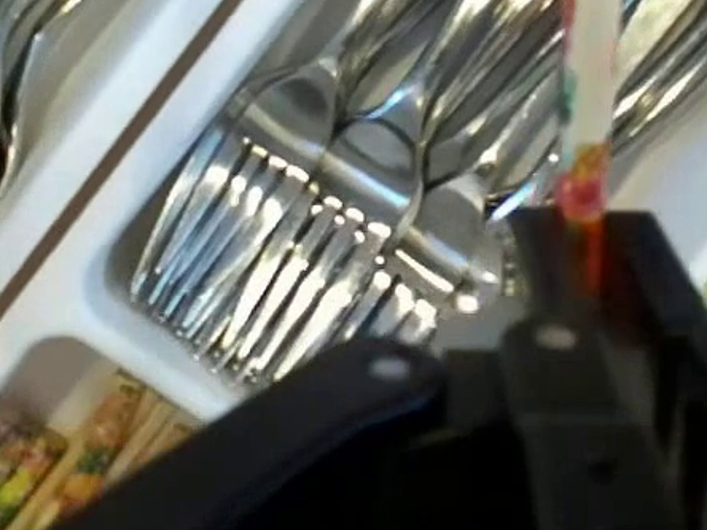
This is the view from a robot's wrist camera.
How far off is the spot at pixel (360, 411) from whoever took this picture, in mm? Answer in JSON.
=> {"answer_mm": 113}
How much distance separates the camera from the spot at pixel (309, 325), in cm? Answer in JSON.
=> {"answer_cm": 27.9}
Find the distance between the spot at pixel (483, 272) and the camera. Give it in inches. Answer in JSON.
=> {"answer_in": 11.4}
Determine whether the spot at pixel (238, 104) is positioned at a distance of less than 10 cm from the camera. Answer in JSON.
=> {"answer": false}
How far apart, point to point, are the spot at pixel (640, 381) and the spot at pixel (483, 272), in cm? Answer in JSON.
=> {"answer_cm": 15.1}
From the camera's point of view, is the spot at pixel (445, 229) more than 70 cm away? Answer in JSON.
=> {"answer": false}
